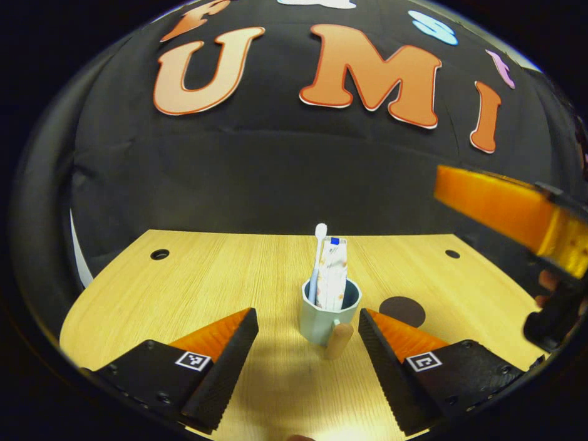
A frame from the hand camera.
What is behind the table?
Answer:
A black cloth-like backdrop with large colourful letters on it hangs behind the table.
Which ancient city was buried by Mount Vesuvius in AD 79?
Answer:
The Roman city of Pompeii was buried when Mount Vesuvius erupted in AD 79.
Compare the dark round coaster located at 401,311 with pixel 455,239: which one is closer to the camera?
Answer:
the dark round coaster located at 401,311
How far away does the cup located at 319,320 sit from the point where this was shot? Use inches.
Answer:
8.8in
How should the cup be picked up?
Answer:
Grip it gently and keep it upright so that the things inside don't fall out.
What depth would a depth sensor at the camera report for the wooden desktop located at 208,283? Use inches.
Answer:
14.9in
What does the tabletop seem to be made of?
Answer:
Light wood or wood laminate.
